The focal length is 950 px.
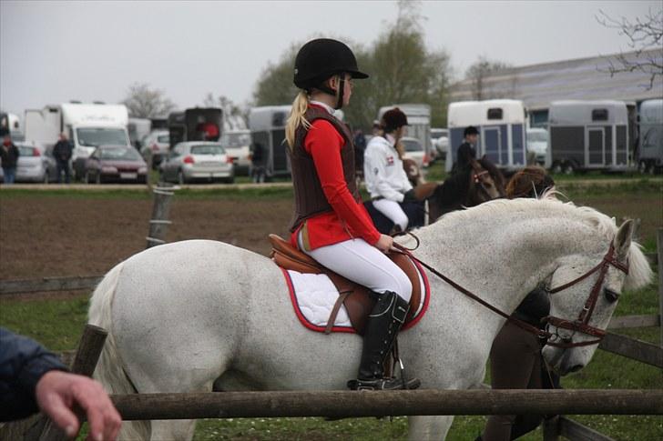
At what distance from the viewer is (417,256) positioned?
5547 millimetres

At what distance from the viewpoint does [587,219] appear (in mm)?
5605

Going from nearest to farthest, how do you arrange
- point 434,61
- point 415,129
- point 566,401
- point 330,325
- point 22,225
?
point 566,401, point 330,325, point 22,225, point 415,129, point 434,61

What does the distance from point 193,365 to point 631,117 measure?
34230mm

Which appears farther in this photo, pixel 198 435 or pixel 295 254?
pixel 198 435

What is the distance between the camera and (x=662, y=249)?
27.0 feet

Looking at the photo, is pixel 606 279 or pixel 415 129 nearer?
pixel 606 279

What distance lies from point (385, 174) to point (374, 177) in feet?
0.46

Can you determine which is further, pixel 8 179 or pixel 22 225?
pixel 8 179

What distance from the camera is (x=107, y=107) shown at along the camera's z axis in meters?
42.1

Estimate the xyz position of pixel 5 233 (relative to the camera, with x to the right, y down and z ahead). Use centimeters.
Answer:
(-661, 26, 1930)

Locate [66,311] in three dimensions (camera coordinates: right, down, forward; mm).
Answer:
(-3558, 1225, 12820)

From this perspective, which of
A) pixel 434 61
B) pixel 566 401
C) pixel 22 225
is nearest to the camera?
pixel 566 401

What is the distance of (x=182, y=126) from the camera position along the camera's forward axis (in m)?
52.4

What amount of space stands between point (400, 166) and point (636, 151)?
12482 millimetres

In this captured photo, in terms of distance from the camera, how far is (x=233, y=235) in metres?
19.1

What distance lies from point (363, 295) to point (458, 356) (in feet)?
2.09

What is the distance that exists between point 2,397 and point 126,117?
135ft

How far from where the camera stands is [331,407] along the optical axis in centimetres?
364

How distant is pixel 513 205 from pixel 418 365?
3.84 feet

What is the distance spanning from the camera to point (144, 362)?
4.92m

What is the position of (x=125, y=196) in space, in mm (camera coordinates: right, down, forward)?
(-6326, -726, 29234)

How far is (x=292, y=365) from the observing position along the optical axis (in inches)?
199
